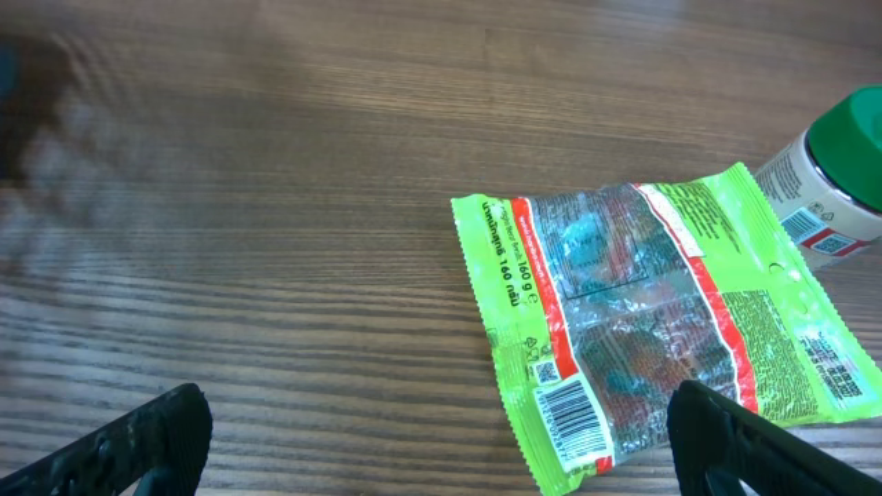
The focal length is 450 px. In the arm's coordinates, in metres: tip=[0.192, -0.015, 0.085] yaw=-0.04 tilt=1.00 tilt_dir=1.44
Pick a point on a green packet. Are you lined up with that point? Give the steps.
Green packet: at (648, 288)
Where the gripper would land if lowered straight down: (401, 456)
Offset right in the picture ≈ 0.110 m
Offset up in the picture ≈ 0.072 m
Picture right, in the arm's axes = (cos(yaw), sin(yaw)) = (cos(-0.04), sin(-0.04)) = (0.999, -0.040)
Picture up, in the arm's axes = (-sin(yaw), cos(yaw)) = (0.040, 0.999)
Move = offset right × picture right + offset up × picture up = 0.110 × (0.999, -0.040) + 0.072 × (0.040, 0.999) = (0.113, 0.068) m
Goal = tip + move = (0.192, -0.015) + (0.113, 0.068) = (0.305, 0.053) m
Distance to move = √(0.113² + 0.068²) = 0.132 m
Lined up (within 0.02 m)? 0.132 ≥ 0.02, so no
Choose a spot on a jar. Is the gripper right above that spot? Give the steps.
Jar: at (819, 179)
Where the gripper would land if lowered straight down: (401, 456)
Offset right in the picture ≈ 0.192 m
Offset up in the picture ≈ 0.123 m
Picture right, in the arm's axes = (cos(yaw), sin(yaw)) = (cos(-0.04), sin(-0.04)) = (0.999, -0.040)
Picture up, in the arm's axes = (-sin(yaw), cos(yaw)) = (0.040, 0.999)
Move = offset right × picture right + offset up × picture up = 0.192 × (0.999, -0.040) + 0.123 × (0.040, 0.999) = (0.197, 0.115) m
Goal = tip + move = (0.192, -0.015) + (0.197, 0.115) = (0.389, 0.100) m
Distance to move = √(0.197² + 0.115²) = 0.228 m
Lined up (within 0.02 m)? 0.228 ≥ 0.02, so no
